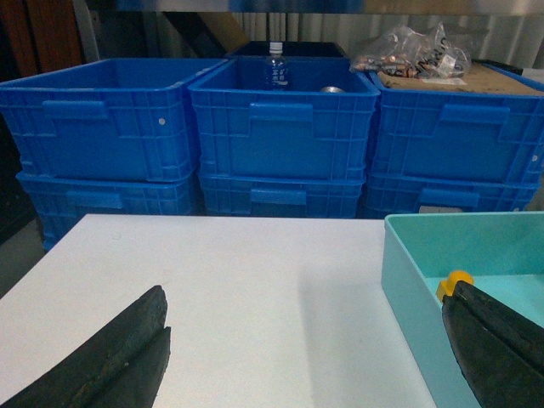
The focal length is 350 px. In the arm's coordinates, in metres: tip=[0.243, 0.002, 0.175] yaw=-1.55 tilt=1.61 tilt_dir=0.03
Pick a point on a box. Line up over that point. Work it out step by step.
Box: pixel (406, 280)
Going straight down, the gripper lands: below the picture
Offset right in the picture ≈ 0.126 m
Offset up in the picture ≈ 0.209 m
Picture right, in the arm's axes = (cos(yaw), sin(yaw)) = (cos(-1.55), sin(-1.55)) = (0.021, -1.000)
Picture up, in the arm's axes = (-sin(yaw), cos(yaw)) = (1.000, 0.021)
Move = offset right · picture right + offset up · picture up = 0.126 · (0.021, -1.000) + 0.209 · (1.000, 0.021) = (0.212, -0.122) m
New position = tip + move = (0.243, 0.002) + (0.212, -0.122) = (0.455, -0.120) m
Length of the move = √(0.212² + (-0.122)²) = 0.245 m
Lined up to begin with (within 0.02 m)? 0.245 ≥ 0.02, so no
